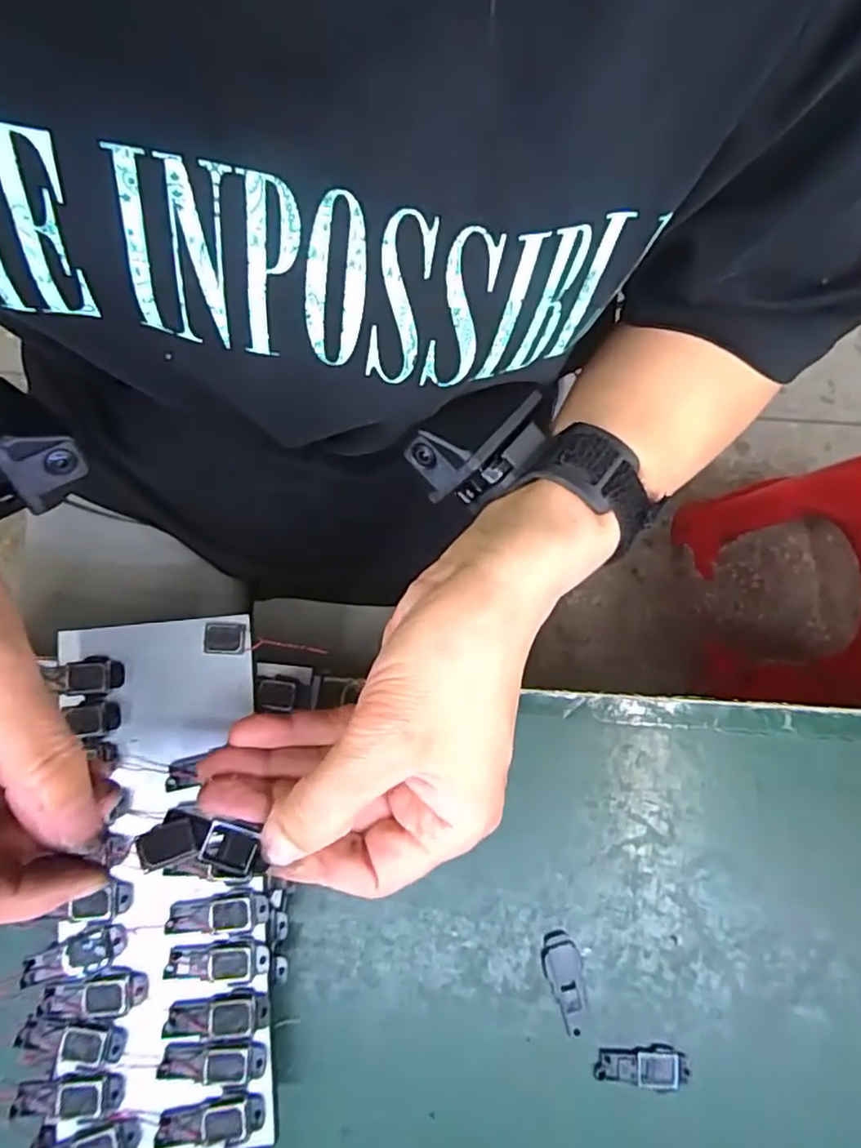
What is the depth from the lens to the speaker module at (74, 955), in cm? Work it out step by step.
Edges: (20, 986), (127, 930)
True span parallel to the image plane ≈ 4.7 cm
Span in the image = √((127 − 20)² + (986 − 930)²) = 121 px
Focal length ≈ 650 px
Depth = focal length × true span ÷ span in the image = 650 × 4.7 ÷ 121 = 25.2 cm
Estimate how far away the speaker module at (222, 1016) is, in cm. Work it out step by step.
Edges: (163, 1025), (269, 1014)
True span parallel to the image plane ≈ 4.1 cm
Span in the image = √((269 − 163)² + (1025 − 1014)²) = 107 px
Depth = focal length × true span ÷ span in the image = 650 × 4.1 ÷ 107 = 24.9 cm
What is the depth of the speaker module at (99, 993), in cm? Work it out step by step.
Edges: (37, 1009), (148, 990)
True span parallel to the image plane ≈ 4.4 cm
Span in the image = √((148 − 37)² + (1009 − 990)²) = 113 px
Depth = focal length × true span ÷ span in the image = 650 × 4.4 ÷ 113 = 25.3 cm
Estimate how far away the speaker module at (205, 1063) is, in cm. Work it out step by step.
Edges: (158, 1066), (266, 1063)
True span parallel to the image plane ≈ 4.1 cm
Span in the image = √((266 − 158)² + (1066 − 1063)²) = 108 px
Depth = focal length × true span ÷ span in the image = 650 × 4.1 ÷ 108 = 24.7 cm
